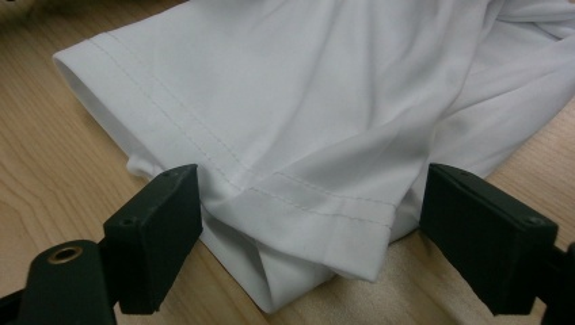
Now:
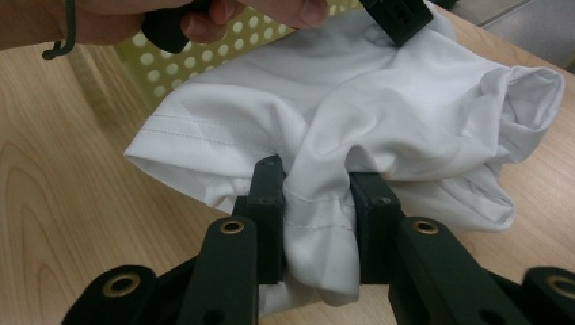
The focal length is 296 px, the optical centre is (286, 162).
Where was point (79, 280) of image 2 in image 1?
out of view
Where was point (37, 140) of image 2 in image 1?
out of view
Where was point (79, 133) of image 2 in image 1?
out of view
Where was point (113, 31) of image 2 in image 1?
out of view
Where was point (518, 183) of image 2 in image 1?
out of view
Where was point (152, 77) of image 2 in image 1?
out of view
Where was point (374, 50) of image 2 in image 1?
out of view
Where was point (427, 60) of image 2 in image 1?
out of view
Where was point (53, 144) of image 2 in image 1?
out of view
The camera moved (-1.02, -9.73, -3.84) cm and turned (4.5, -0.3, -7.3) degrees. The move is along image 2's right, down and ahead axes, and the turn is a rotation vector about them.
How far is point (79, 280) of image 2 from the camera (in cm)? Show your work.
Match in image 1: out of view, so can't triangulate
Depth by eye ≈ 17.3 cm
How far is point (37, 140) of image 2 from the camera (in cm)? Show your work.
Match in image 1: out of view, so can't triangulate
Depth by eye ≈ 23.2 cm
